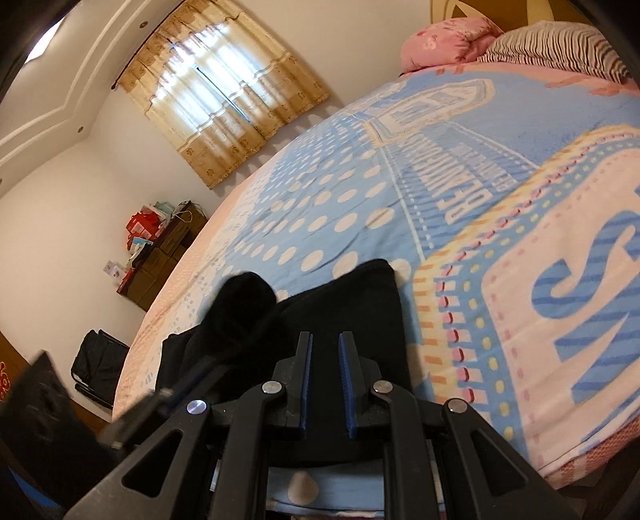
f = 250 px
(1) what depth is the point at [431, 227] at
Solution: 18.6cm
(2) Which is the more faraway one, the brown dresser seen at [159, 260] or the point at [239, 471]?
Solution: The brown dresser seen at [159, 260]
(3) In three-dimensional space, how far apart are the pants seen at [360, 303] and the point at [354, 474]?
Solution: 11.5cm
